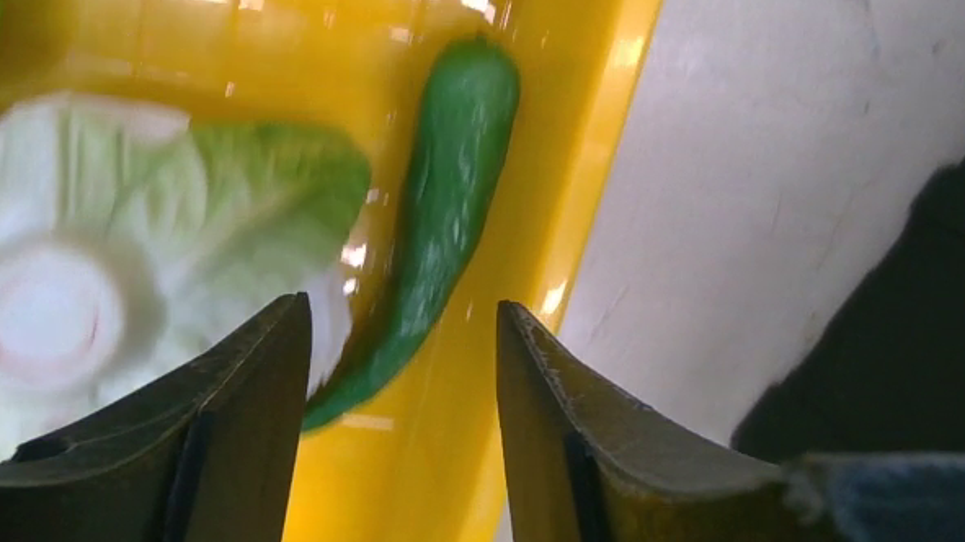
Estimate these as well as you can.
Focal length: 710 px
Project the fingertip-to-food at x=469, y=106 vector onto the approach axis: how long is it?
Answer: approximately 6.6 centimetres
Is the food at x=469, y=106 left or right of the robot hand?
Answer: right
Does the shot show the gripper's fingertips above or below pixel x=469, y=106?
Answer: below
